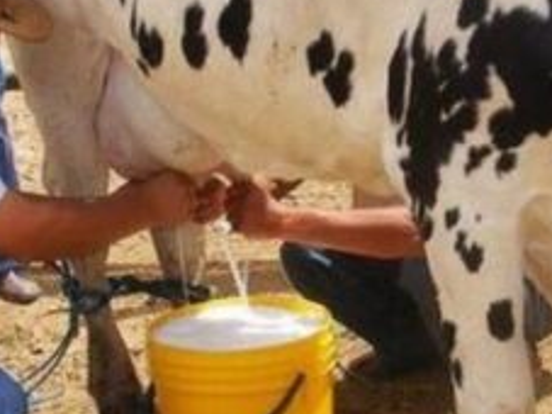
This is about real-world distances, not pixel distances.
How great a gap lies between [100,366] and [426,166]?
1.69 metres

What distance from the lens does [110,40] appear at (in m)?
4.85

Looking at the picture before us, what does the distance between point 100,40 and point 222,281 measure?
60.0 inches

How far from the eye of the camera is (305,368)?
14.3 ft

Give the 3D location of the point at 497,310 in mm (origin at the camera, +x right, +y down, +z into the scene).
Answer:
(430, 201, 3568)

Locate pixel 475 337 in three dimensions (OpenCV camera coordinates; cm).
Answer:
(39, 26, 362)

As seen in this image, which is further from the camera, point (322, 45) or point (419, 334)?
point (419, 334)

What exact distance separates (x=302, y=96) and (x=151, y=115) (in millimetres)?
977

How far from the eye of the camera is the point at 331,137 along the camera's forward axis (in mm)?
4040

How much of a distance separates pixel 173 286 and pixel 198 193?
0.53 metres

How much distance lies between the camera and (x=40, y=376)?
5249 mm

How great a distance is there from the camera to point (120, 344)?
504 centimetres

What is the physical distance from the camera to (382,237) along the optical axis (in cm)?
433

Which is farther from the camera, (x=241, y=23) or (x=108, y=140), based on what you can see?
(x=108, y=140)

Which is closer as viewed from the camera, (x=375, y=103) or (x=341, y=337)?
(x=375, y=103)

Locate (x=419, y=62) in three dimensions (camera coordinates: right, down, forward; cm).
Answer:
(28, -28, 357)

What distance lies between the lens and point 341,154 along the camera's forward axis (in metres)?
4.08

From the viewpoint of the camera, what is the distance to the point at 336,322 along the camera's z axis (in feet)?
17.8

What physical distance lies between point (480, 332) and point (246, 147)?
1.01 meters

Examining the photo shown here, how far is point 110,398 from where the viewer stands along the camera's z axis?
4.95 meters

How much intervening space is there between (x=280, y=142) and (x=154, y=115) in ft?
2.48
